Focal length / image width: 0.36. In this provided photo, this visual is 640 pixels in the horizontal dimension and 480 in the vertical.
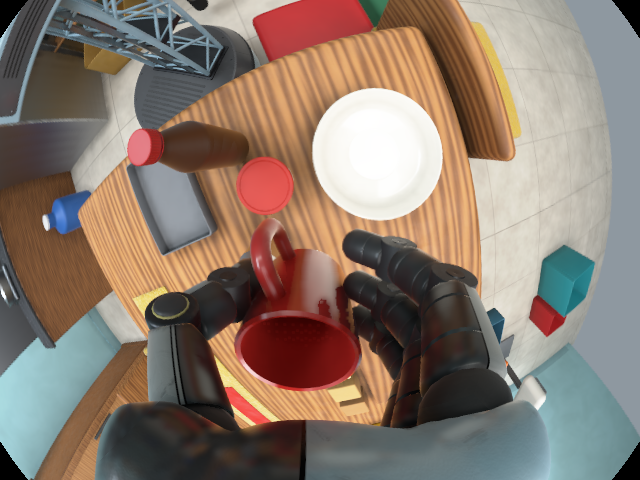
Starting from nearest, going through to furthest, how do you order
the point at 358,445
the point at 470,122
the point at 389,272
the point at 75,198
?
the point at 358,445 → the point at 389,272 → the point at 470,122 → the point at 75,198

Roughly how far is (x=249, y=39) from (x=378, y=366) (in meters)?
1.46

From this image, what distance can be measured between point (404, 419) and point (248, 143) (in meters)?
0.38

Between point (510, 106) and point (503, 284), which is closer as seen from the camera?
point (510, 106)

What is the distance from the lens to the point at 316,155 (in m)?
0.30

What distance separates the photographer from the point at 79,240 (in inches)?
41.62

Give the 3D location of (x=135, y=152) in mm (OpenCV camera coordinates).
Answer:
(-152, -72, 135)

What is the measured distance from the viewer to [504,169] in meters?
1.00

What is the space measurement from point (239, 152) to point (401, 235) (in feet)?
0.98

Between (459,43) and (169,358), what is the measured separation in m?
0.47

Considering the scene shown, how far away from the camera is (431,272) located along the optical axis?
0.09 meters

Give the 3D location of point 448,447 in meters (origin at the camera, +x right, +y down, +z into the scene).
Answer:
(0.020, 0.033, 0.021)

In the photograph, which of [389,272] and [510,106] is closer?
[389,272]

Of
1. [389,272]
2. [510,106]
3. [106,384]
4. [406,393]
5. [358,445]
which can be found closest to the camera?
[358,445]

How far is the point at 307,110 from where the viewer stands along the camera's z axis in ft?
1.04

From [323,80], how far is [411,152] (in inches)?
7.15

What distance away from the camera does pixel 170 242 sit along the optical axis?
15.64 inches

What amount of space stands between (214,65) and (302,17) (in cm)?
36.9

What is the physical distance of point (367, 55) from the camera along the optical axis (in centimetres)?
28.1

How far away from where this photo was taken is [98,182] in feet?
3.47

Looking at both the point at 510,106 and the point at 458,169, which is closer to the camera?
the point at 458,169

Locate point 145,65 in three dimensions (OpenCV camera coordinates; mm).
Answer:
(-782, -782, 587)

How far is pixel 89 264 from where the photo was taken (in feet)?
3.65
